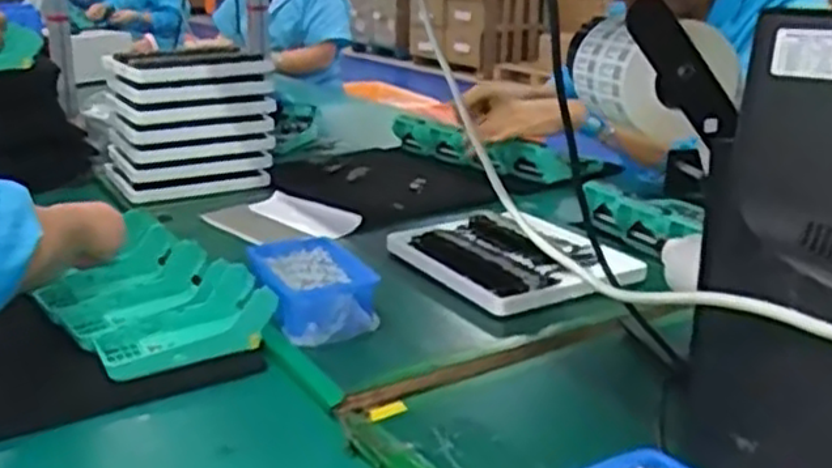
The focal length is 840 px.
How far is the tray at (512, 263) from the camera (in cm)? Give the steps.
Edge pixels: (387, 237), (645, 275)
True size: about 30.9 cm
Size in pixels = sqrt((645 - 387)^2 + (275 - 237)^2) = 261 px
Depth = focal length * true size / size in pixels = 840 * 30.9 / 261 = 99.4 cm
